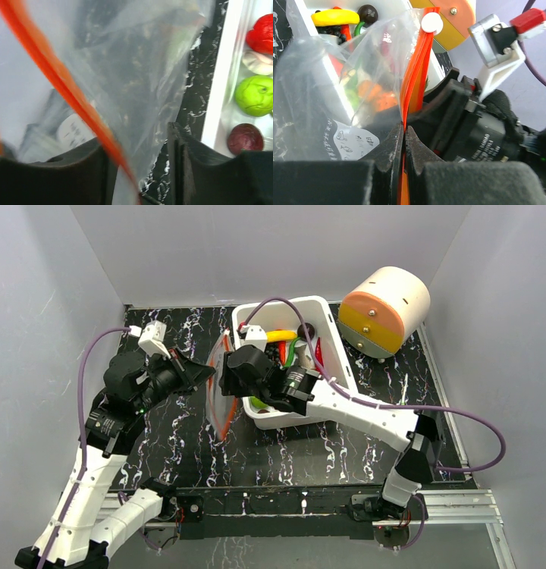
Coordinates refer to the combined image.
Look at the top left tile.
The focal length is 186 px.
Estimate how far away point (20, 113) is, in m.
0.535
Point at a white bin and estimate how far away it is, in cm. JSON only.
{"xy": [229, 51], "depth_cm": 22.2}
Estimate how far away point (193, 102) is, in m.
0.379
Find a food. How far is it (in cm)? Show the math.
Location: (257, 94)
Endpoints: (244, 113), (270, 77)
Apparent size = sqrt((270 - 244)^2 + (113 - 77)^2) = 44 px
Physical size: about 6.5 cm
Distance = focal length * physical size / apparent size = 186 * 6.5 / 44 = 27.5 cm
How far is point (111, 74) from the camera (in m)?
0.468
